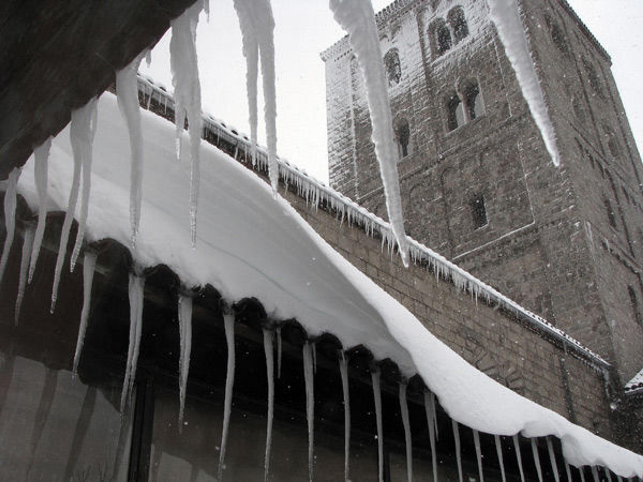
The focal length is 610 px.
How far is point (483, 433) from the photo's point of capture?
3.54m

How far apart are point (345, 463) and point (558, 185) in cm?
1365

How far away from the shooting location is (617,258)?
15.7 m

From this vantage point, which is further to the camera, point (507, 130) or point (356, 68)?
point (356, 68)

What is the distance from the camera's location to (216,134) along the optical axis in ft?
18.1

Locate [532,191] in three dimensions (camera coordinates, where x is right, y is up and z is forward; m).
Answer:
(5.41, 1.26, 15.68)

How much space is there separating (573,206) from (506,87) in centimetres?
483

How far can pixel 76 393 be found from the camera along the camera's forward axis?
2523 millimetres

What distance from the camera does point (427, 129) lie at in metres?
19.5

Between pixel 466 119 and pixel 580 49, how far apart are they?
5576 millimetres

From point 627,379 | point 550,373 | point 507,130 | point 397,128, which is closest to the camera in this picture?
point 550,373

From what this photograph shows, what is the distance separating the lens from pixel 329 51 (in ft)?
78.5

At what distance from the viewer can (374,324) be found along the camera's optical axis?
3074 millimetres

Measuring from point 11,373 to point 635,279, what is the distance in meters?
16.8

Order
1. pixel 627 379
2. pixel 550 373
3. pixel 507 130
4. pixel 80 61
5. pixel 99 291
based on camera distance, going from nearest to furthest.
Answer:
pixel 80 61 → pixel 99 291 → pixel 550 373 → pixel 627 379 → pixel 507 130

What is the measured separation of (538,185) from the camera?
15609 mm

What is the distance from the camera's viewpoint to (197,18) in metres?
1.38

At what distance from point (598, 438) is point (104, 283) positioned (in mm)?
3927

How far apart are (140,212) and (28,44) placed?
0.98 m

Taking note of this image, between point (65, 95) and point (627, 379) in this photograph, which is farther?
point (627, 379)

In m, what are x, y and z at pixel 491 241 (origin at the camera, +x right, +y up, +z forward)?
(4.46, 0.00, 16.00)

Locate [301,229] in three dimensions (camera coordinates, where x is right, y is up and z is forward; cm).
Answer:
(-11, 6, 323)
